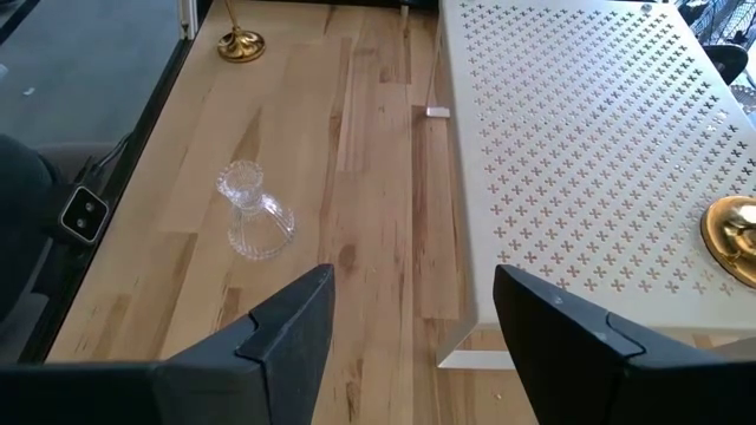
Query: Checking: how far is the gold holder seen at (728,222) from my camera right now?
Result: Around 0.237 metres
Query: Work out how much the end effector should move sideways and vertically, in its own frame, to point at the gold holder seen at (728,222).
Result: Right 0.204 metres, down 0.034 metres
